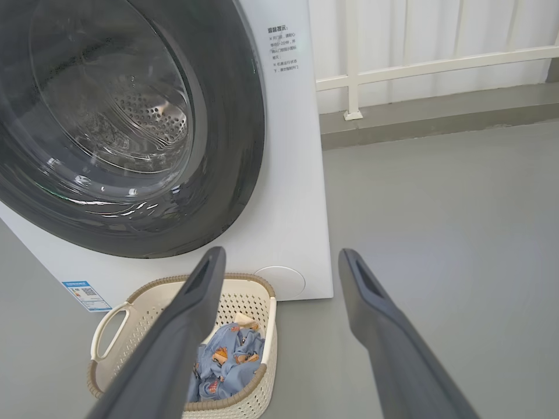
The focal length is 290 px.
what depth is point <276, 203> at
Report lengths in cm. 44.0cm
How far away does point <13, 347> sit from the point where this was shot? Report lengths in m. 0.616m
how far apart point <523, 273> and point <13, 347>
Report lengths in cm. 109.0cm
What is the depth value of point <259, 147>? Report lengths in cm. 33.7cm
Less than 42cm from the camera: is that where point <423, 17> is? no
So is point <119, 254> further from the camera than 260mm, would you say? yes
